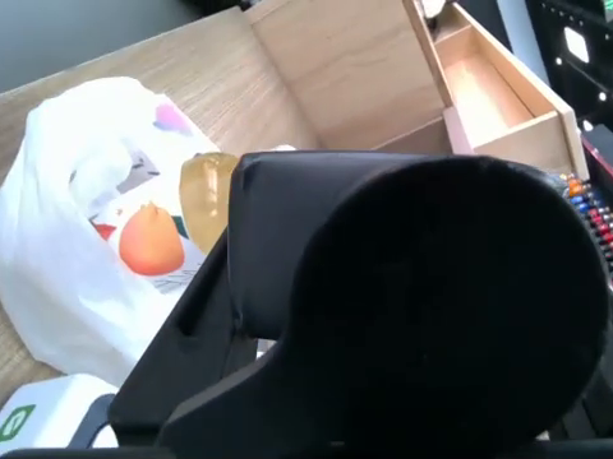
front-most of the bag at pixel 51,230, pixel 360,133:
bag at pixel 51,230
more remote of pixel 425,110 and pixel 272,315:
pixel 425,110
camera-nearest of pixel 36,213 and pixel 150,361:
pixel 150,361
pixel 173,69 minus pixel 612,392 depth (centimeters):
41.9
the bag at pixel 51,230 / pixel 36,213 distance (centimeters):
1.3
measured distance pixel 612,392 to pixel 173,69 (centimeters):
51.1
